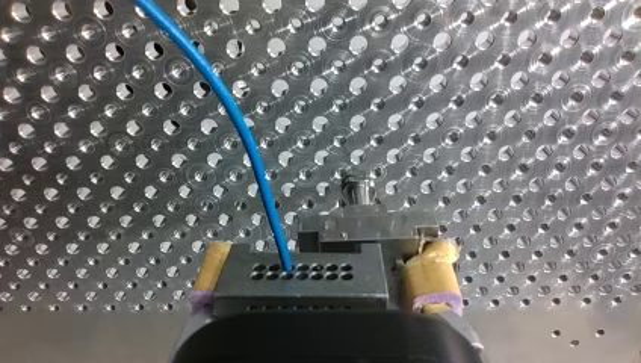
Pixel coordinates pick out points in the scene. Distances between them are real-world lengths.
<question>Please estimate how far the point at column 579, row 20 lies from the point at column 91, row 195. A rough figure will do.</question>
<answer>approx. 274 mm</answer>
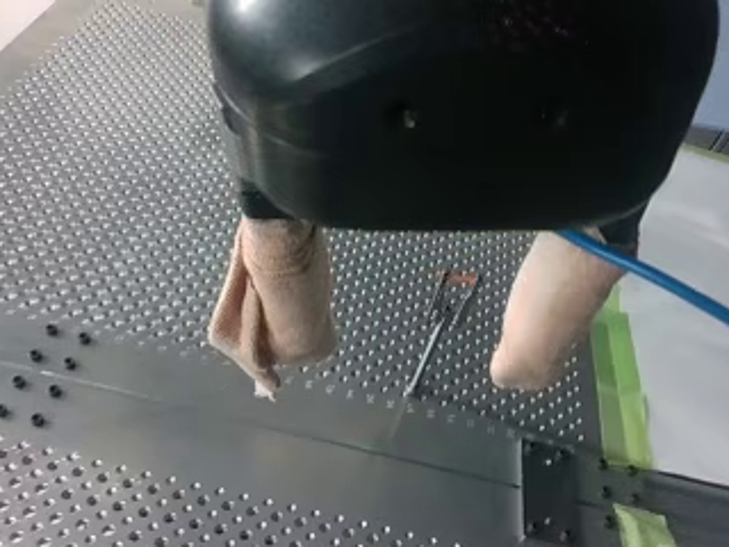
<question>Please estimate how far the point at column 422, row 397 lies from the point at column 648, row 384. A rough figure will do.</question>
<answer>approx. 263 mm</answer>
